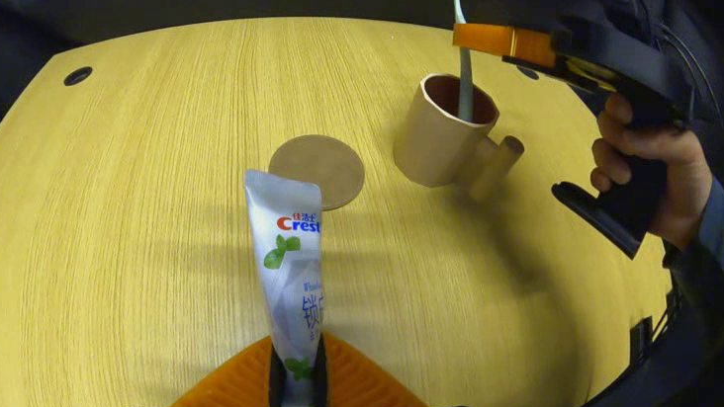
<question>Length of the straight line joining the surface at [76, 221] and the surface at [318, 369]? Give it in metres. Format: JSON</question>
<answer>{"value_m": 0.277}</answer>
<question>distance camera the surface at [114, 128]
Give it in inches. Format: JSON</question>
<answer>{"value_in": 10.6}</answer>
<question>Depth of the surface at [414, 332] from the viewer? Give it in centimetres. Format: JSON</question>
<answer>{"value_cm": 23.2}</answer>
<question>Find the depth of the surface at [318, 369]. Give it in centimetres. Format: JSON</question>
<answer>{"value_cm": 10.1}</answer>
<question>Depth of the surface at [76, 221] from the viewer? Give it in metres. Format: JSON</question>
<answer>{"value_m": 0.207}</answer>
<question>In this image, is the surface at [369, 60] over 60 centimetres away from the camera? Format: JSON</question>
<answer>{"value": false}</answer>
